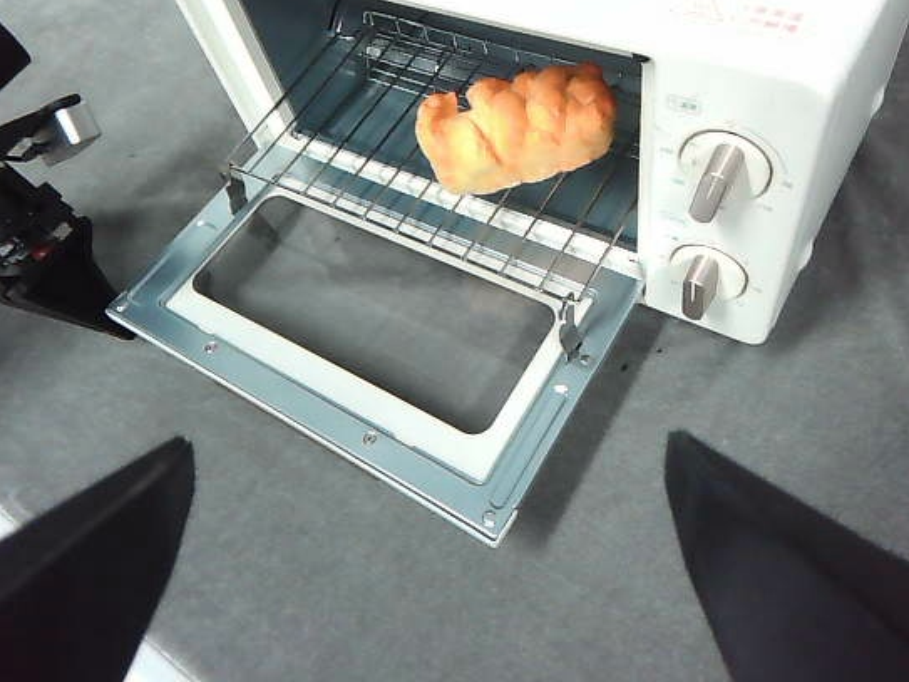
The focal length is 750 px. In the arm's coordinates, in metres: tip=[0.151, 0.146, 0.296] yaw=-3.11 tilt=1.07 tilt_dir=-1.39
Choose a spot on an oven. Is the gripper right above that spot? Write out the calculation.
Oven: at (427, 329)
Going straight down, the gripper lands: below the picture
Error right in the picture ≈ -0.070 m
Error up in the picture ≈ 0.222 m
Picture right, in the arm's axes = (cos(yaw), sin(yaw)) = (cos(-3.11), sin(-3.11)) = (-1.000, -0.032)
Picture up, in the arm's axes = (-sin(yaw), cos(yaw)) = (0.032, -1.000)
Move = error right × picture right + error up × picture up = -0.070 × (-1.000, -0.032) + 0.222 × (0.032, -1.000) = (0.077, -0.220) m
New position = tip + move = (0.151, 0.146) + (0.077, -0.220) = (0.228, -0.074) m
Length of the move = √(0.077² + (-0.220)²) = 0.233 m
Lined up (within 0.02 m)? 0.233 ≥ 0.02, so no
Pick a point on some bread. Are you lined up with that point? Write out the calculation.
Bread: at (539, 124)
Going straight down, the gripper lands: below the picture
Error right in the picture ≈ 0.019 m
Error up in the picture ≈ 0.264 m
Picture right, in the arm's axes = (cos(yaw), sin(yaw)) = (cos(-3.11), sin(-3.11)) = (-1.000, -0.032)
Picture up, in the arm's axes = (-sin(yaw), cos(yaw)) = (0.032, -1.000)
Move = error right × picture right + error up × picture up = 0.019 × (-1.000, -0.032) + 0.264 × (0.032, -1.000) = (-0.011, -0.265) m
New position = tip + move = (0.151, 0.146) + (-0.011, -0.265) = (0.140, -0.119) m
Length of the move = √((-0.011)² + (-0.265)²) = 0.265 m
Lined up (within 0.02 m)? 0.265 ≥ 0.02, so no
